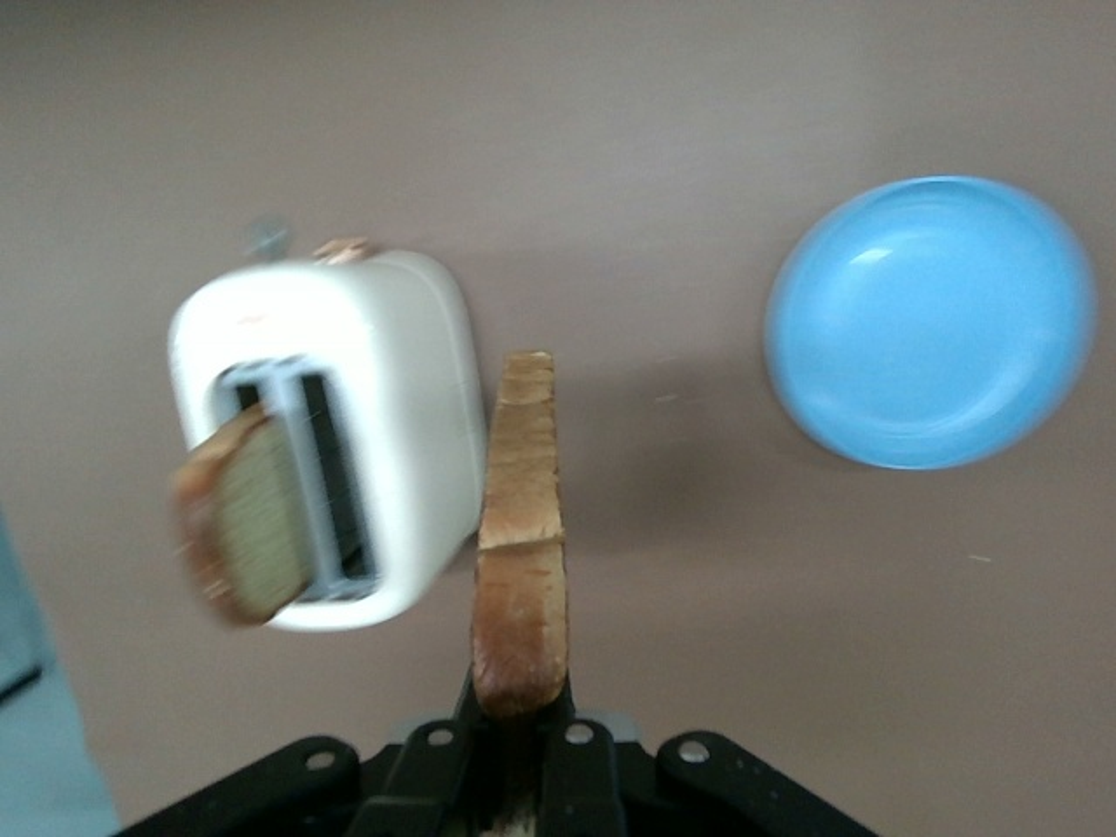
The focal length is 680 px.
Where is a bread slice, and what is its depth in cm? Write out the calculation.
Pixel: (234, 492)
Opposite edges: (220, 428), (263, 621)
Size in the image = √((263 - 220)² + (621 - 428)²) = 198 px
Physical size ≈ 10.5 cm
Depth = focal length × physical size / size in the image = 680 × 10.5 / 198 = 36.1 cm
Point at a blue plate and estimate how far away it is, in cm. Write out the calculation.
Pixel: (932, 309)
Opposite edges: (930, 178), (930, 468)
Size in the image = 468 - 178 = 290 px
Physical size ≈ 19.7 cm
Depth = focal length × physical size / size in the image = 680 × 19.7 / 290 = 46.2 cm
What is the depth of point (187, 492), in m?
0.326
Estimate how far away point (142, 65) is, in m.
0.502
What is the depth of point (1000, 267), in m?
0.452
